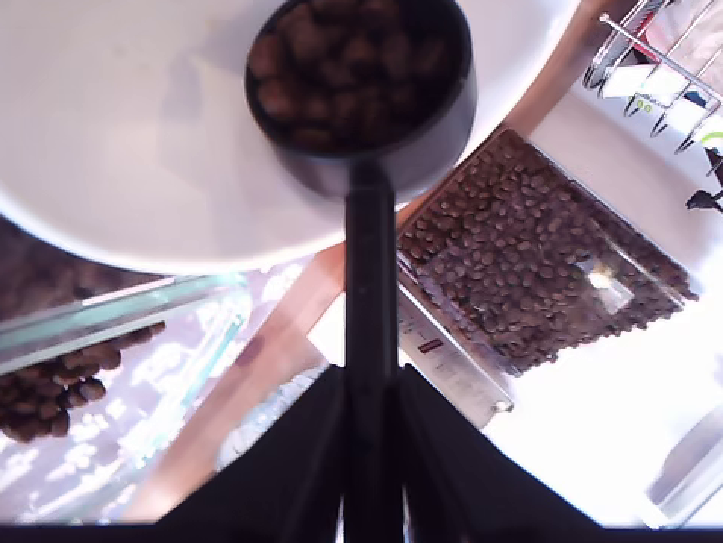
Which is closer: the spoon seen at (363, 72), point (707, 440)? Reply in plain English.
Between the spoon seen at (363, 72) and point (707, 440), the one closer to the camera is the spoon seen at (363, 72).

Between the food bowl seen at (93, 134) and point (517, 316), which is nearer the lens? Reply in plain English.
In the depth comparison of point (517, 316) and the food bowl seen at (93, 134), the closer one is the food bowl seen at (93, 134).

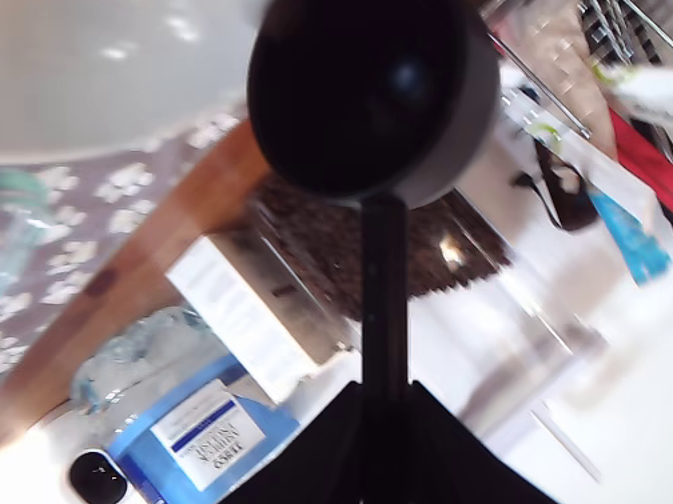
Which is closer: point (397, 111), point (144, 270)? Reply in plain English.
Between point (397, 111) and point (144, 270), the one closer to the camera is point (397, 111).

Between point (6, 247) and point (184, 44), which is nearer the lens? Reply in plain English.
In the depth comparison of point (184, 44) and point (6, 247), the closer one is point (184, 44).

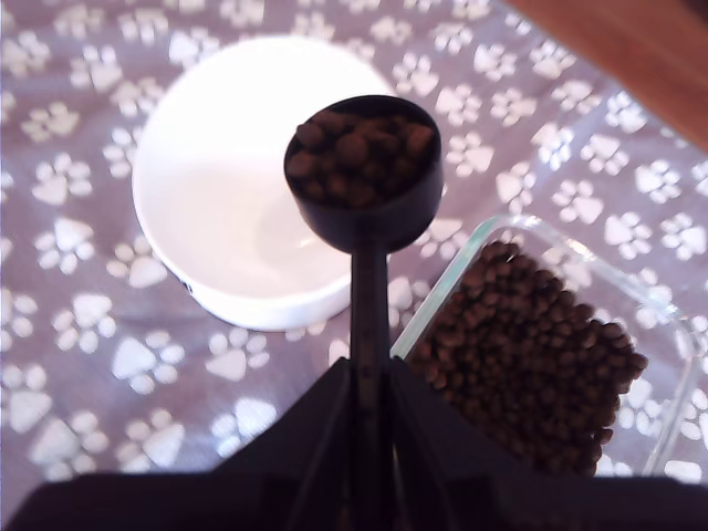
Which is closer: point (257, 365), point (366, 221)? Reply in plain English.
Between point (257, 365) and point (366, 221), the one closer to the camera is point (366, 221).

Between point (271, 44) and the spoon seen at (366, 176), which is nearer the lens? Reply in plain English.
In the depth comparison of the spoon seen at (366, 176) and point (271, 44), the closer one is the spoon seen at (366, 176).

